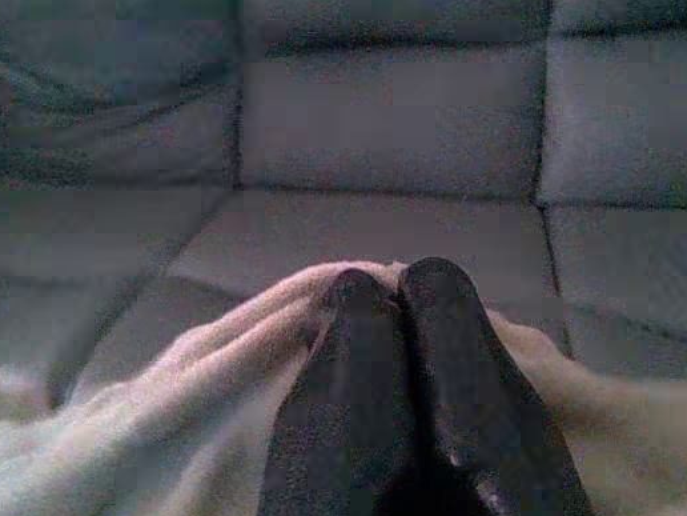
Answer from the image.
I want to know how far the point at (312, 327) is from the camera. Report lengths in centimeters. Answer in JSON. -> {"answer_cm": 9.9}
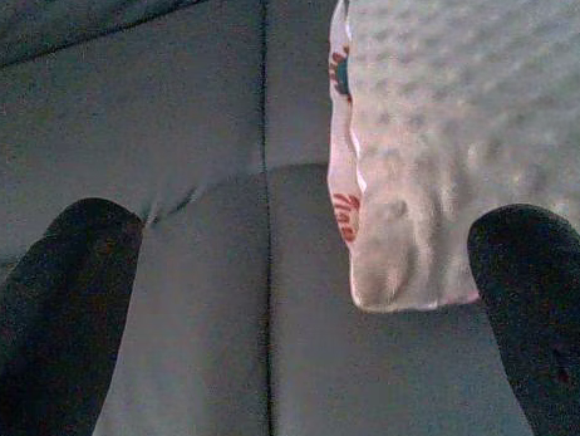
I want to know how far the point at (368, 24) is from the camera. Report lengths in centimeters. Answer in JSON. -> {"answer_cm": 31.0}
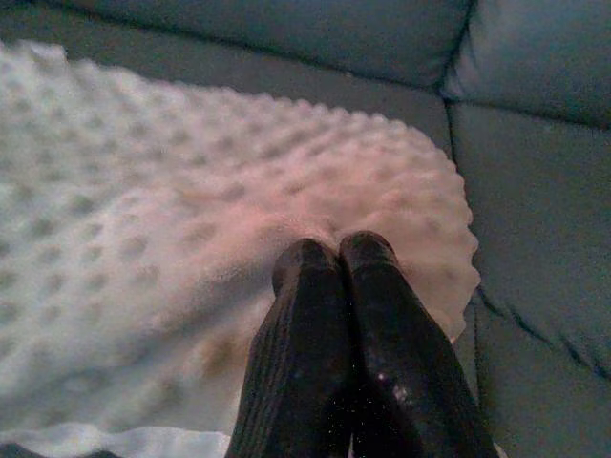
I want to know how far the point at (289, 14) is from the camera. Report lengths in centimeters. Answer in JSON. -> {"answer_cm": 41.4}
